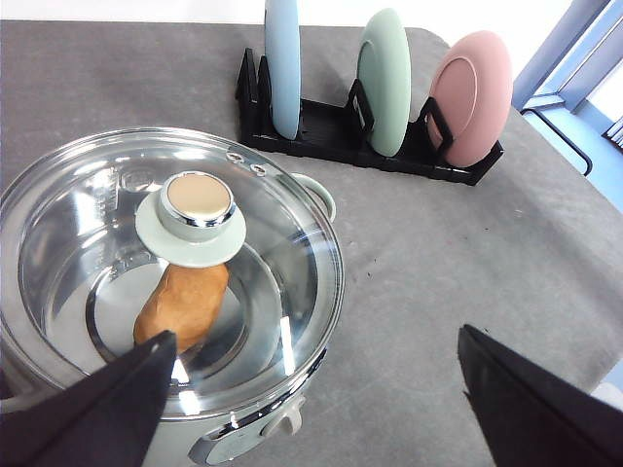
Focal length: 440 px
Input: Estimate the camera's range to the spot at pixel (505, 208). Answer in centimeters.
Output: 75.3 centimeters, roughly.
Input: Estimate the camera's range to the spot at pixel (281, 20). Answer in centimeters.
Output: 47.9 centimeters, roughly.
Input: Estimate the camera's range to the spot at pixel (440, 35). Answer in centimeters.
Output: 118.6 centimeters, roughly.
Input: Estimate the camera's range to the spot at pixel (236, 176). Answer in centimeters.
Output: 38.5 centimeters, roughly.
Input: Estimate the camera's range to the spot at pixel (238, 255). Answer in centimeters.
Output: 44.7 centimeters, roughly.
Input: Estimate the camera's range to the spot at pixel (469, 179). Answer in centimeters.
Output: 74.8 centimeters, roughly.
